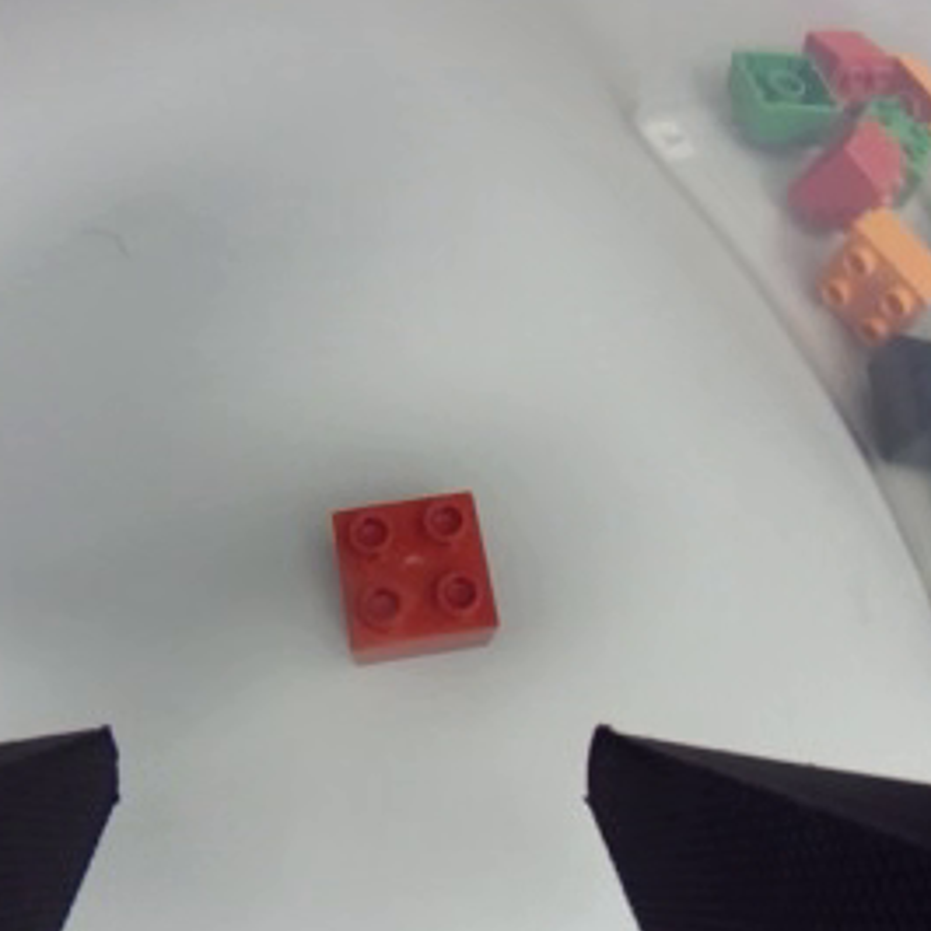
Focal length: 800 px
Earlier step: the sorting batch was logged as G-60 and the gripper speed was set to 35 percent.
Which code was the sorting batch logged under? The sorting batch was logged as G-60.
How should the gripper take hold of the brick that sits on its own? Line the fingers up with two opposite flat sides and squeeze gently before lifting.
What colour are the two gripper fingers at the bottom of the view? Black
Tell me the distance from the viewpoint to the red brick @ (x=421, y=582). 6.6 inches
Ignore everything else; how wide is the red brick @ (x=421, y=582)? 1.3 inches
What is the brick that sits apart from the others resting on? It is resting on a smooth, pale white or grey surface.
